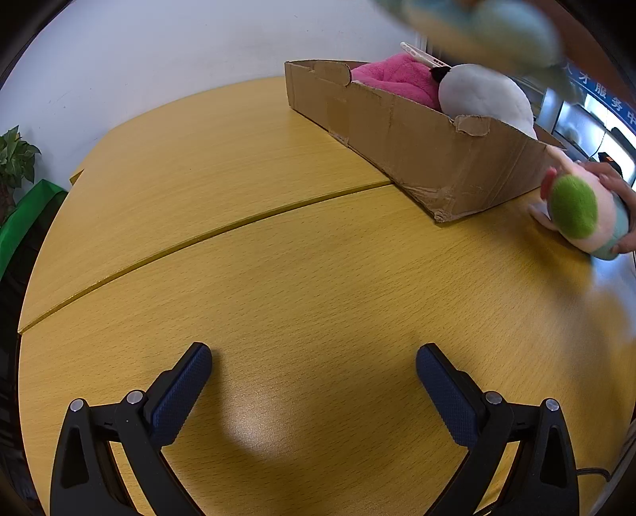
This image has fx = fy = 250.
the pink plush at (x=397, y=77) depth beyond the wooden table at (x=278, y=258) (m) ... 0.103
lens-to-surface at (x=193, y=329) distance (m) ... 0.125
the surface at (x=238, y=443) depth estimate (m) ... 0.091
